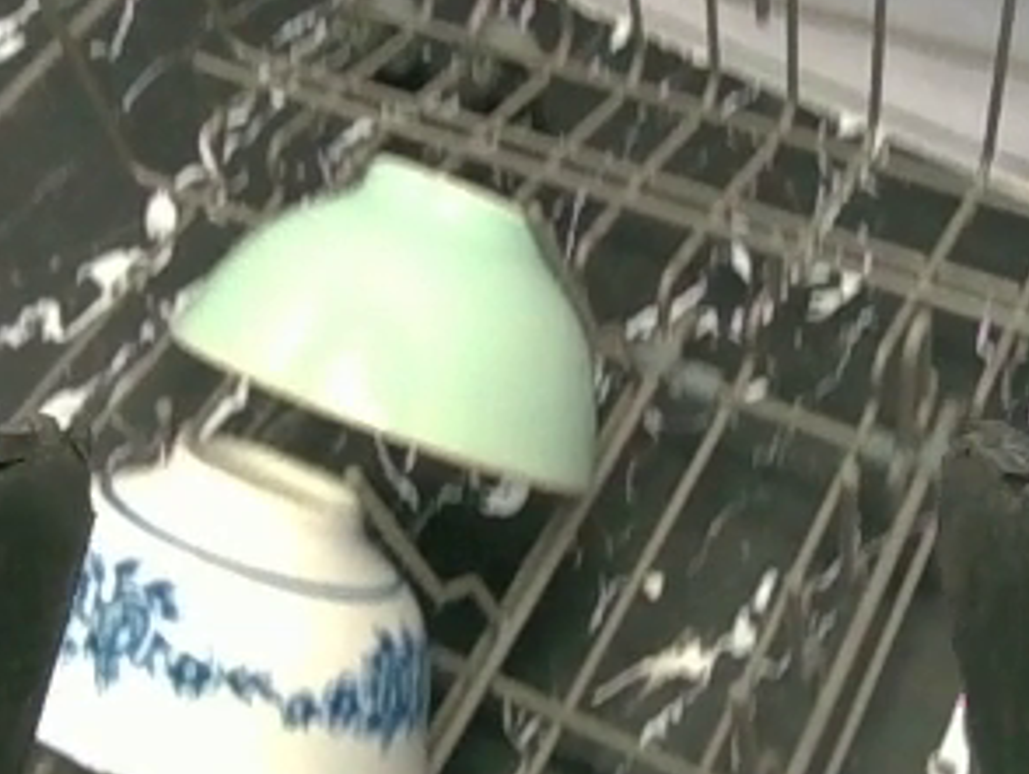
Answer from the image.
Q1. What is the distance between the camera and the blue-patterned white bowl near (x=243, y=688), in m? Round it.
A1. about 0.31 m

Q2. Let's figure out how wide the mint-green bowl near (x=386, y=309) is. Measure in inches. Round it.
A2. about 4 in

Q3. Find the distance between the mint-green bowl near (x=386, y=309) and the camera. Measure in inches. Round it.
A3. about 14 in

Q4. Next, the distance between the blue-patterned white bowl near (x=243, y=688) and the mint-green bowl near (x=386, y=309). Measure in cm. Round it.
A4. about 10 cm

